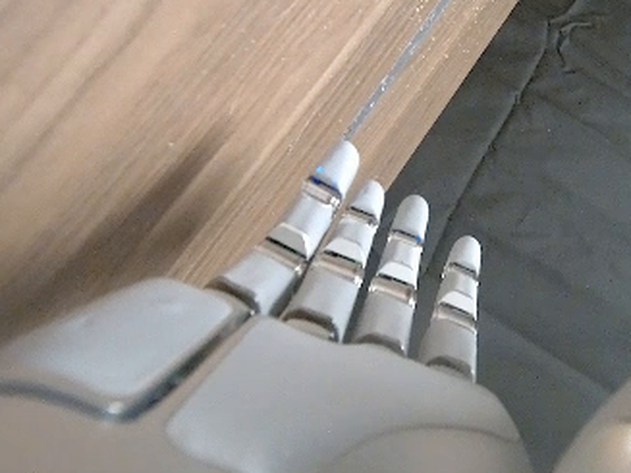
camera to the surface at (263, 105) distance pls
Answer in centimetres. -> 21.3
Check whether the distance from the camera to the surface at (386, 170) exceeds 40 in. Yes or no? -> No.
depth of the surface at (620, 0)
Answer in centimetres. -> 57.3
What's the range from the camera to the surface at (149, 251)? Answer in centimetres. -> 21.1
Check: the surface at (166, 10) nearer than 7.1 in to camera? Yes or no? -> Yes.
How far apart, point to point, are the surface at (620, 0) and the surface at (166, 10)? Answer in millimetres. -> 724
